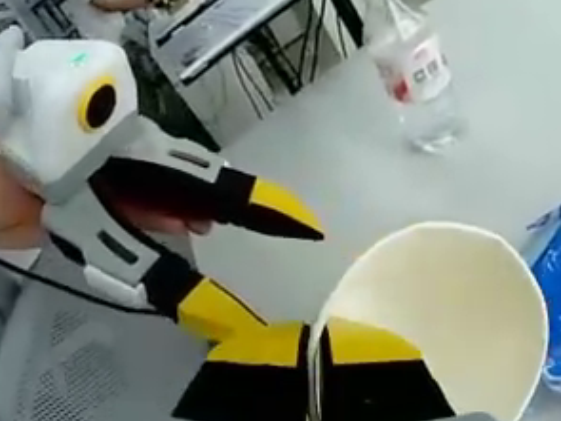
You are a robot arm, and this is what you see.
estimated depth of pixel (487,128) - 333 millimeters.
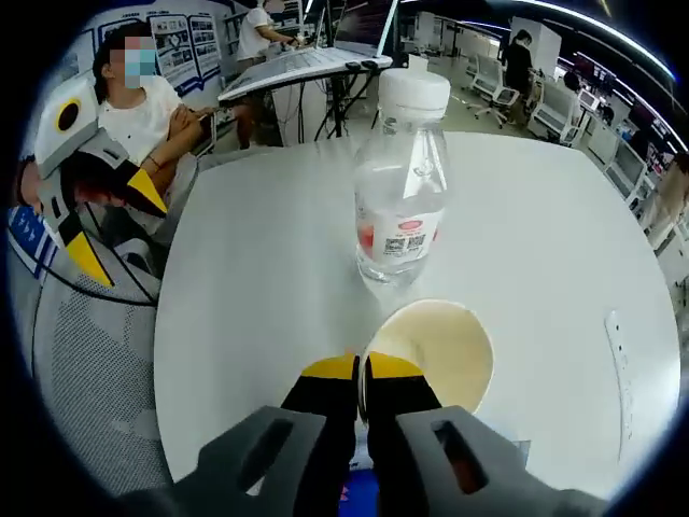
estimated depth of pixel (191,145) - 631 millimeters.
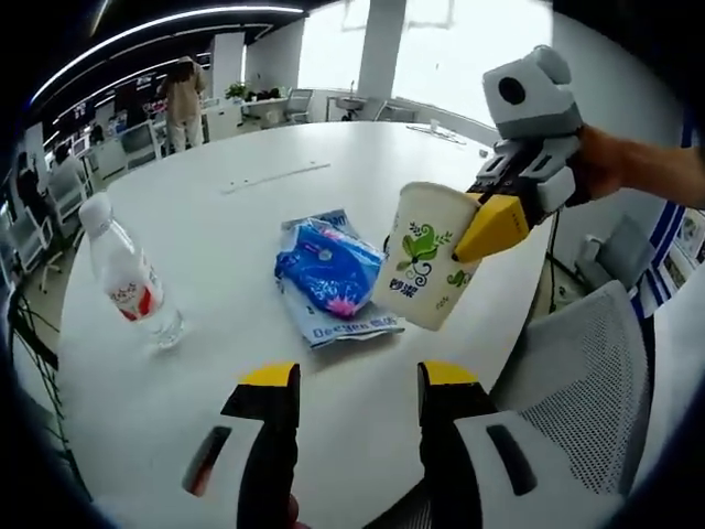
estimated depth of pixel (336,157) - 641 millimeters.
